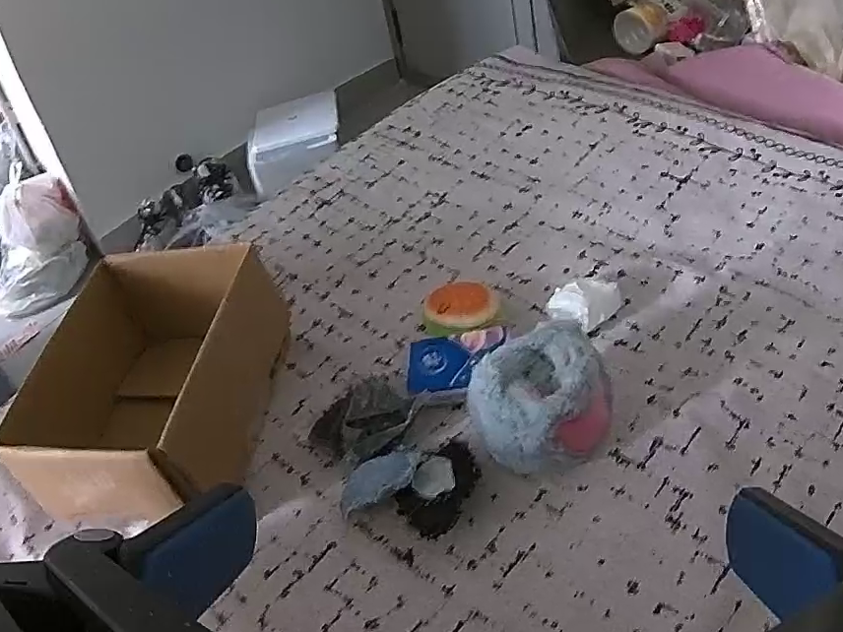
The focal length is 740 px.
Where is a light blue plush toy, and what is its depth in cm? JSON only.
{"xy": [536, 396], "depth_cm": 40.5}
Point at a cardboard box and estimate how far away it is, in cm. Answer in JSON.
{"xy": [142, 405], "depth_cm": 54.5}
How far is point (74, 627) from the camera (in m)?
0.076
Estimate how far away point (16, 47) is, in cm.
116.2
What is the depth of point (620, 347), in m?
0.512
